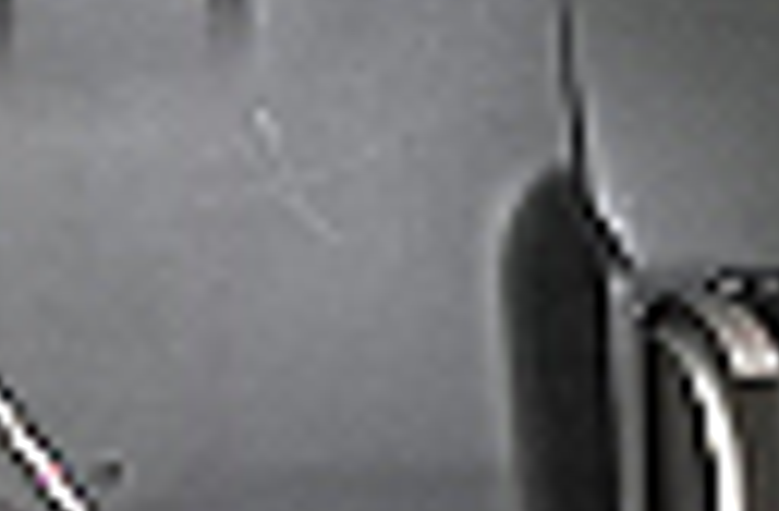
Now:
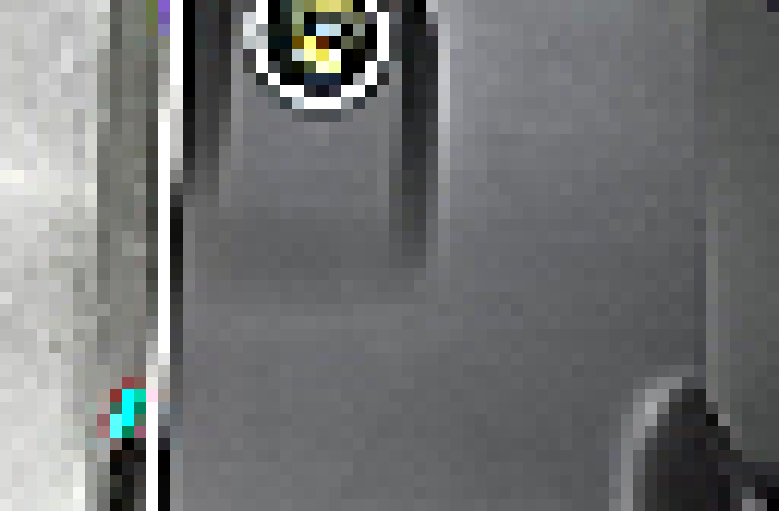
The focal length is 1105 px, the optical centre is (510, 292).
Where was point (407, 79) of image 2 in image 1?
out of view
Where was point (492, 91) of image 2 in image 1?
out of view
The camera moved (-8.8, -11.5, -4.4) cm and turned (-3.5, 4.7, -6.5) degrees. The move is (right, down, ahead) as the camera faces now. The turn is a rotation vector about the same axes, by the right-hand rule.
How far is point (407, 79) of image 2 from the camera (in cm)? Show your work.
In image 1: out of view, so can't triangulate
Depth by eye ~ 44.9 cm
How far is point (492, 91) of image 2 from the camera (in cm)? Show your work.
In image 1: out of view, so can't triangulate
Depth by eye ~ 46.5 cm
